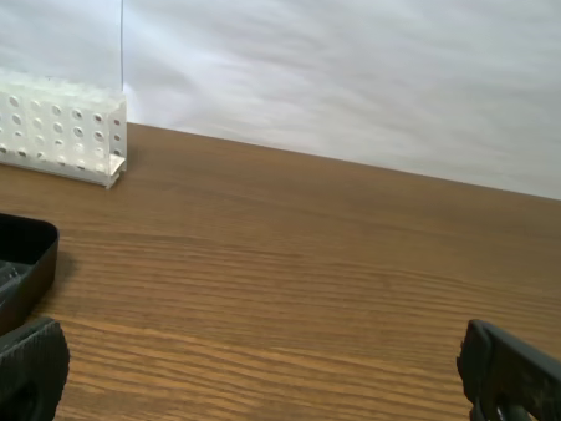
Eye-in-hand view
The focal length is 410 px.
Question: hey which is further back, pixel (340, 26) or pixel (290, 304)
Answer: Pixel (340, 26).

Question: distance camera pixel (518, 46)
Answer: 0.551 m.

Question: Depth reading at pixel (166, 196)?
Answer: 0.460 m.

